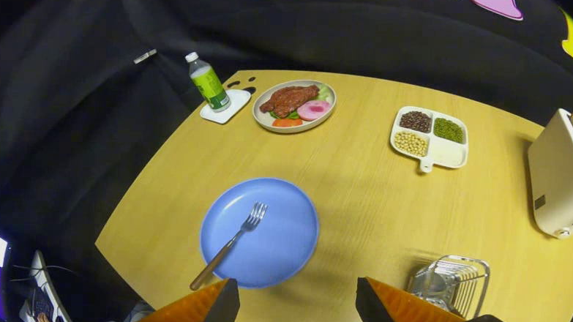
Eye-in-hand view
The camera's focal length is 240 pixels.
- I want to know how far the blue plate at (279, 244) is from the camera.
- I'd say 34 centimeters.
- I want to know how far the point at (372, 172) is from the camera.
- I'd say 41 centimeters.
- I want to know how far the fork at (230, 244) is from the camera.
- I'd say 35 centimeters.
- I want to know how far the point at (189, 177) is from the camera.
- I'd say 50 centimeters.
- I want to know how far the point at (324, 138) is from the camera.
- I'd say 49 centimeters.
